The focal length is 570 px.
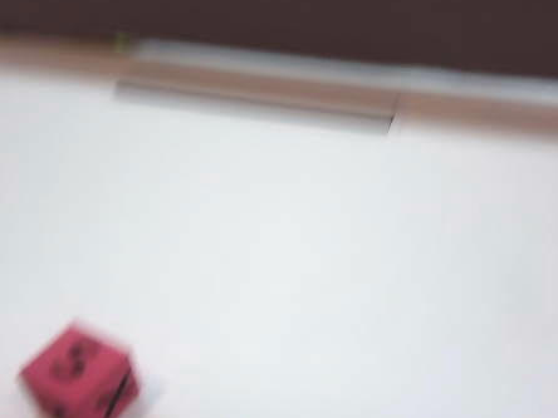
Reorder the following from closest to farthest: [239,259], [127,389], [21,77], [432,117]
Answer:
[127,389] → [239,259] → [432,117] → [21,77]

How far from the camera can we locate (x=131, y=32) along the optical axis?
2.830 ft

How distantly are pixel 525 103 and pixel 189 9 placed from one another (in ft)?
1.559

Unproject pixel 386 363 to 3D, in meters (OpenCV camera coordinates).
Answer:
(0.081, 0.117, 0.428)

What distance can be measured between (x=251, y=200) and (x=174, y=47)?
1.283ft

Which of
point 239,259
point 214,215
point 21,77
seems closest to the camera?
point 239,259

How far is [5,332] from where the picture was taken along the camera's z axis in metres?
0.450

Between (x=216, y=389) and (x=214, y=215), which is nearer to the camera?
(x=216, y=389)

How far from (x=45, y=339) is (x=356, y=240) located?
281mm

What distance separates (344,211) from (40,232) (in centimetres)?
29.4

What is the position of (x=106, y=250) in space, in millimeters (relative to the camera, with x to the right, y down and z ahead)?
(-158, 38, 526)

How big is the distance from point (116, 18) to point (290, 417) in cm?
67.1

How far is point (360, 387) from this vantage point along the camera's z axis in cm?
41.2

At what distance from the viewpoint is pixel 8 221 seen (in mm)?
557

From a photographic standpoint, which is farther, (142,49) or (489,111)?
(142,49)

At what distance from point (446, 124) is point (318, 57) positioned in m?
0.212

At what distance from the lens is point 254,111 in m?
0.740

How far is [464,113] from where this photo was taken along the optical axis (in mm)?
741

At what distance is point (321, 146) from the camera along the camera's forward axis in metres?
0.672

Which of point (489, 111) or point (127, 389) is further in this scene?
point (489, 111)

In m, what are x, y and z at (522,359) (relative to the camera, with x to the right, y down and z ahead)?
(0.186, 0.115, 0.432)

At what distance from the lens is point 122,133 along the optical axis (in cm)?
69.1

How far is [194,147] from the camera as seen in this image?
2.187ft
